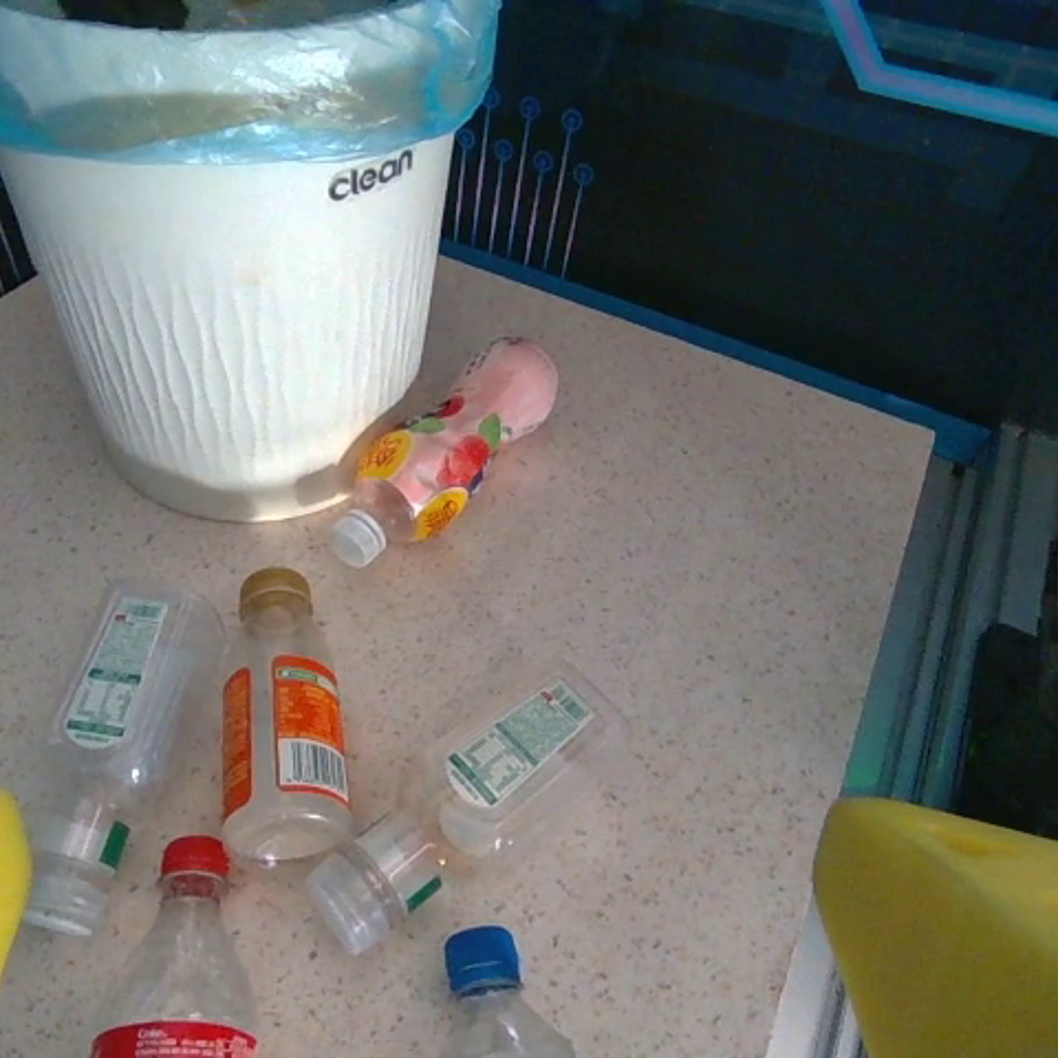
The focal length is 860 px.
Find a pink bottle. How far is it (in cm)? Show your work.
Position in the image: (422, 468)
Opposite edges: (408, 421), (475, 488)
Size in the image = √((475 − 408)² + (488 − 421)²) = 95 px
Physical size ≈ 5.8 cm
Depth = focal length × physical size / size in the image = 860 × 5.8 / 95 = 52.5 cm
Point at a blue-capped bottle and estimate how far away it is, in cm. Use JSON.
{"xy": [497, 1026], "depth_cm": 34.2}
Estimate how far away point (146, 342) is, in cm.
45.2
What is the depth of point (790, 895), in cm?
41.0
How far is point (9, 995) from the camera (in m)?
0.369
